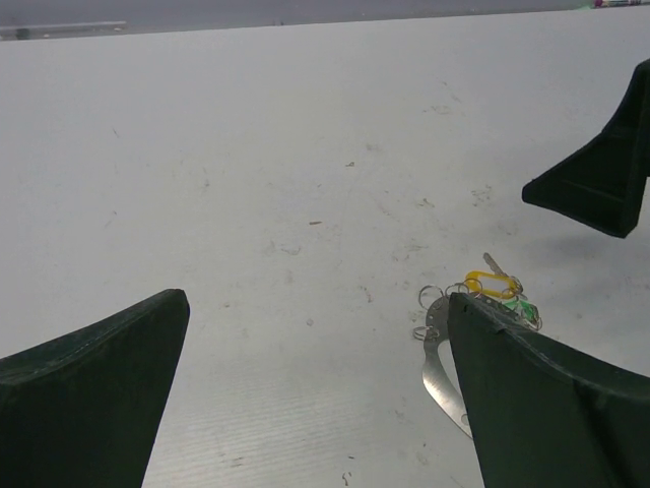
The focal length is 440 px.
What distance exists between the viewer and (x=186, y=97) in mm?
549

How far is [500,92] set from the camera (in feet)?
1.968

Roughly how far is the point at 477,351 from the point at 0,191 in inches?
20.04

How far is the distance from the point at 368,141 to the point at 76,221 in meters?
0.328

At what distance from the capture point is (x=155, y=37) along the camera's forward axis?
612 mm

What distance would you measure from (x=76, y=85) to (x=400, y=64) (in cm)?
42.4

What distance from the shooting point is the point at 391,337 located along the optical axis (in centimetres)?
39.5

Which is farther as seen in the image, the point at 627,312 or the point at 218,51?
the point at 218,51

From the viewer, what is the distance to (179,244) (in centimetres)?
43.3

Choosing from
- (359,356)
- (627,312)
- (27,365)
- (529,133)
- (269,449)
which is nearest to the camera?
(27,365)

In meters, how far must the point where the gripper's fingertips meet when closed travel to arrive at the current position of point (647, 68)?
0.216

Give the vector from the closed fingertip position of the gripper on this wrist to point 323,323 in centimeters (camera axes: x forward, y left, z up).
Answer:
(24.8, -0.2, -5.3)

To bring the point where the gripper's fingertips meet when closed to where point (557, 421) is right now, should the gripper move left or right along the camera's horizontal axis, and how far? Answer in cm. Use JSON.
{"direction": "right", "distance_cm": 4.4}

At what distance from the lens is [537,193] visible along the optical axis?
12.25 inches

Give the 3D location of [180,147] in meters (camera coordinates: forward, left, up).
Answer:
(0.503, 0.164, 0.109)

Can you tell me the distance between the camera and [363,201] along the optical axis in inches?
18.80

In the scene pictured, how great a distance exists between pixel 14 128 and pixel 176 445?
0.408 metres

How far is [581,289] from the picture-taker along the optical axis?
43.4cm

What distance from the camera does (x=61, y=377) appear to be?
0.082 metres

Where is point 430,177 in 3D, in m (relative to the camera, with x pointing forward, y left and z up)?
(0.504, -0.121, 0.076)

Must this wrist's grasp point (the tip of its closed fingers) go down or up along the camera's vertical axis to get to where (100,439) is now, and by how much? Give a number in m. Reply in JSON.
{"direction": "down", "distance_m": 0.024}

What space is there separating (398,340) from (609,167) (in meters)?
0.214

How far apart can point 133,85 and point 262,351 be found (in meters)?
0.387

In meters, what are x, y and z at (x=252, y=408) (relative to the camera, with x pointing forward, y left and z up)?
(0.353, 0.058, -0.132)

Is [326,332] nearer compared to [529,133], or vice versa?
[326,332]

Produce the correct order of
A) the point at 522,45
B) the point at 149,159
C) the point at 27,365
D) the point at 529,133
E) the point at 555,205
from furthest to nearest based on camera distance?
1. the point at 522,45
2. the point at 529,133
3. the point at 149,159
4. the point at 555,205
5. the point at 27,365

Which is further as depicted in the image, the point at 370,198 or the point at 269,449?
the point at 370,198
